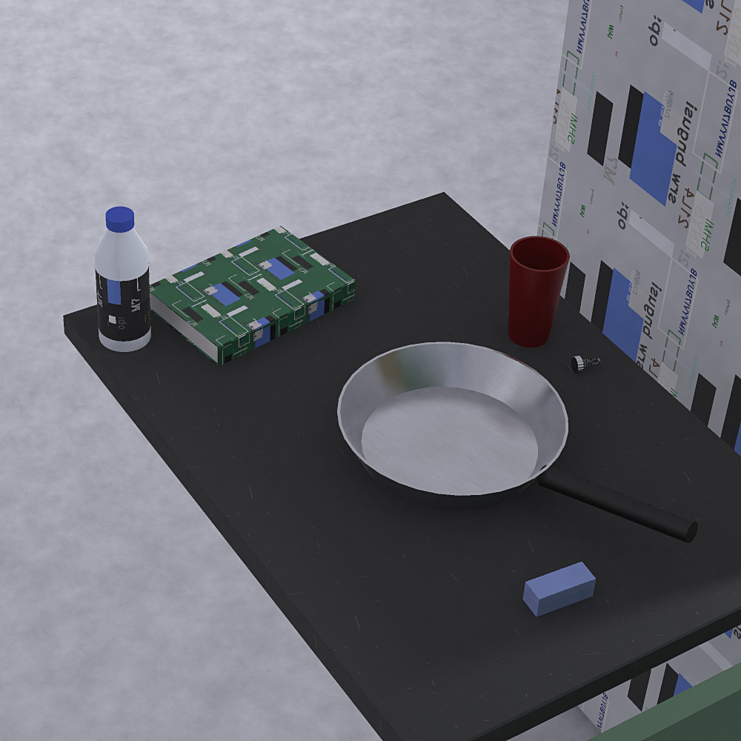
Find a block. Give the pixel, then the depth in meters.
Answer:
(559, 589), 1.719 meters

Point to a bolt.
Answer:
(582, 363)

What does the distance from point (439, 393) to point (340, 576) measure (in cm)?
29.3

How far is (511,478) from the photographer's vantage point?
1865mm

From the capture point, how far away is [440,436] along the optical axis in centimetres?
190.8

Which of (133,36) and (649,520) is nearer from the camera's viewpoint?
(649,520)

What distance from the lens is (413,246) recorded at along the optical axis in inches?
85.59

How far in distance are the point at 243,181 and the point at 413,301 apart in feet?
5.74

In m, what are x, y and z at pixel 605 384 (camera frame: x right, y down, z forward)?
(0.259, 0.015, 1.995)

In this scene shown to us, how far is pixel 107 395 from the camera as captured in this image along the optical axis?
10.638ft

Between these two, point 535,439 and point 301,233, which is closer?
point 535,439

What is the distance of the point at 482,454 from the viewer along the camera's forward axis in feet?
6.20

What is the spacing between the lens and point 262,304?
2028 millimetres

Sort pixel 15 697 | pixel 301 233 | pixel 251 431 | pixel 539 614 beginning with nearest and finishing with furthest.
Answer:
pixel 539 614 → pixel 251 431 → pixel 15 697 → pixel 301 233

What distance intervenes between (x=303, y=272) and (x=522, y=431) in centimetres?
33.6

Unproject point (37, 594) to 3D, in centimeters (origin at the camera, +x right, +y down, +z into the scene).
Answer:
(-52.8, 35.5, 286.7)

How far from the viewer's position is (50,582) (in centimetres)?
288.9

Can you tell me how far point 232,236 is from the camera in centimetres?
363.2

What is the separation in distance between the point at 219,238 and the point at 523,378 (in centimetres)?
176.6
